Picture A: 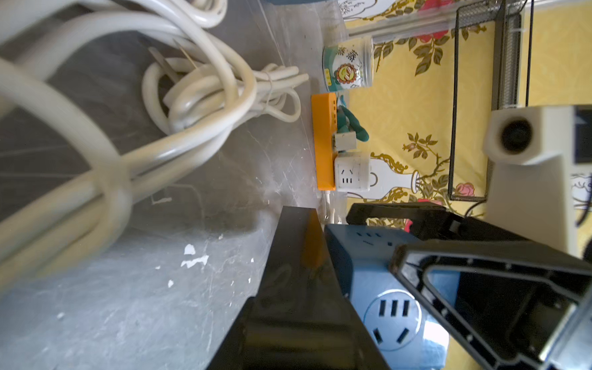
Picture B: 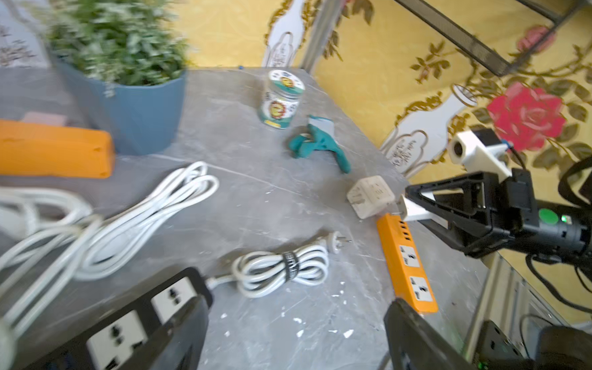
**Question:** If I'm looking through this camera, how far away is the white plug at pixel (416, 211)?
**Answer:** It's about 243 mm away.

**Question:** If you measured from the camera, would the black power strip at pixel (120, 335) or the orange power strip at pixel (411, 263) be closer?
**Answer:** It looks like the black power strip is nearer.

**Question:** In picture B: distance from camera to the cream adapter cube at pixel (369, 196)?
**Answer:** Around 402 mm.

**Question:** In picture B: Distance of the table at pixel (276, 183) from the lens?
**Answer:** Somewhere near 404 mm.

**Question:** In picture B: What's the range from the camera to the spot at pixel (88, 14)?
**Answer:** The camera is 210 mm from the spot at pixel (88, 14).

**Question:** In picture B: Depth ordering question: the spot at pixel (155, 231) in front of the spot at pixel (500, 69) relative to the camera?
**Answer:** Yes

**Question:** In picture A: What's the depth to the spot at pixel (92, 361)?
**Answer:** Around 104 mm.

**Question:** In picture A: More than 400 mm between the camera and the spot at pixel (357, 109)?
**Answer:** Yes

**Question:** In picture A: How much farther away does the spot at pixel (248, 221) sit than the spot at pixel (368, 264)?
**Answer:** 104 mm farther.

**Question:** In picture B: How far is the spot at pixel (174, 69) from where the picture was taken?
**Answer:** It's about 281 mm away.

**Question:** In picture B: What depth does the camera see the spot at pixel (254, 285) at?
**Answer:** Roughly 265 mm.

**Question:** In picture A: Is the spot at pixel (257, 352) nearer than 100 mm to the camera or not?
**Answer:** Yes

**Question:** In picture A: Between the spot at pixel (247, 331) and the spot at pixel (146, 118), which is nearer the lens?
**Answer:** Going with the spot at pixel (247, 331).

